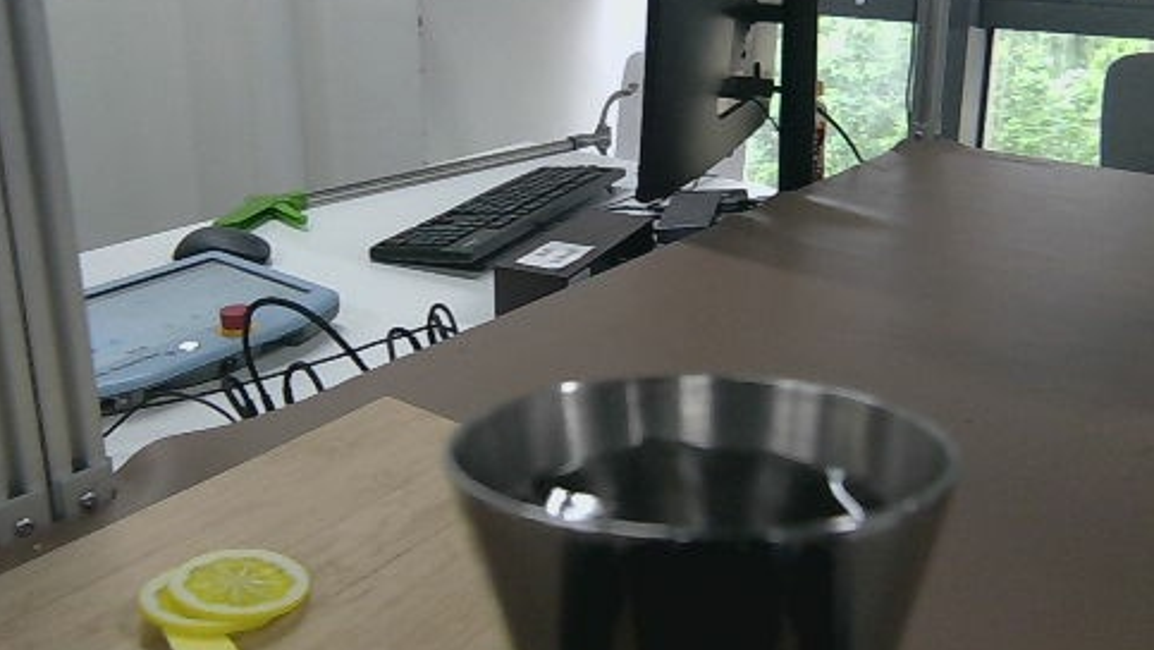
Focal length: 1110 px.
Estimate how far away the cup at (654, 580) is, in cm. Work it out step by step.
Physical span ≈ 3.5 cm
Edge pixels: (490, 580), (916, 580)
Apparent span = 916 − 490 = 426 px
Distance from the camera = focal length × physical span ÷ apparent span = 1110 × 3.5 ÷ 426 = 9.1 cm
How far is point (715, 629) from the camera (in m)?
0.09
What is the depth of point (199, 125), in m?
2.84
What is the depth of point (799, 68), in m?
1.22
